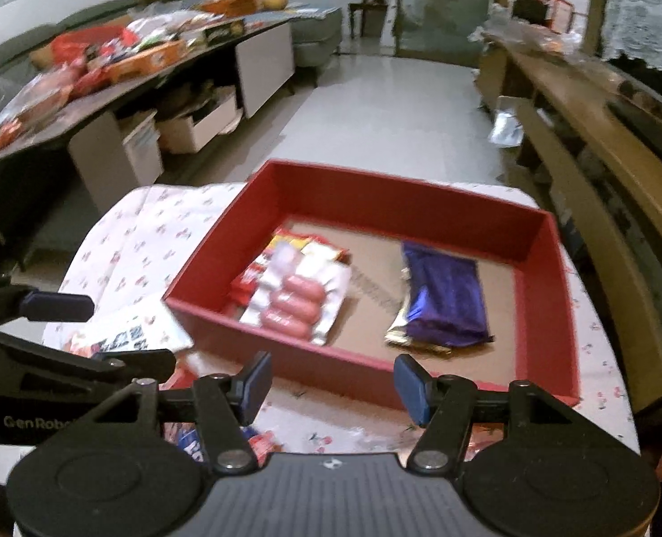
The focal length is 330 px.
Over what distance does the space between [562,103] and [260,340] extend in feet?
1.813

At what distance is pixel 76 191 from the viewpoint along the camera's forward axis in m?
0.446

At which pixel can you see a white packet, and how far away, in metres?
[140, 325], 0.262 metres

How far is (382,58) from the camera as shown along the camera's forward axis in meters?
2.046

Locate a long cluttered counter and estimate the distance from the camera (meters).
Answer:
[104,75], 0.531 meters

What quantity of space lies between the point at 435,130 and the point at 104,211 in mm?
1131

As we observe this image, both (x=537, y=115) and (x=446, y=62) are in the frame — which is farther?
(x=446, y=62)

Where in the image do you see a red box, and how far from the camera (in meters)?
[320, 370], 0.211 meters

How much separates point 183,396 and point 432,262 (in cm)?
24.7

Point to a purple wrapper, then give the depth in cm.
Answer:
[445,302], 25.8 cm

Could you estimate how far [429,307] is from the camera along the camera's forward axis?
0.826 ft

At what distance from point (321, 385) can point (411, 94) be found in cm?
161.4

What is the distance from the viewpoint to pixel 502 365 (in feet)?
0.802

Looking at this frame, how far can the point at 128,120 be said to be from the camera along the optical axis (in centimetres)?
63.2

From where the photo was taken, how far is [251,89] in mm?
1009

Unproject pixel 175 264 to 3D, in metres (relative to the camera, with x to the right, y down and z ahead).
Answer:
(-0.166, -0.006, 0.332)

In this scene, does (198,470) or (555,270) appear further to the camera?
(555,270)

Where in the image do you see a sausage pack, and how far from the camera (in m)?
[300, 302], 0.263 m

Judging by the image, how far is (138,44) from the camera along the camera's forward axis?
2.438 ft

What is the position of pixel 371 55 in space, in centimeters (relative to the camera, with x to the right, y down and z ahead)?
(29.9, -157.9, 211.4)

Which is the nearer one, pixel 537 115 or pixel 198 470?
pixel 198 470

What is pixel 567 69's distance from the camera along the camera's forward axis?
0.649 metres
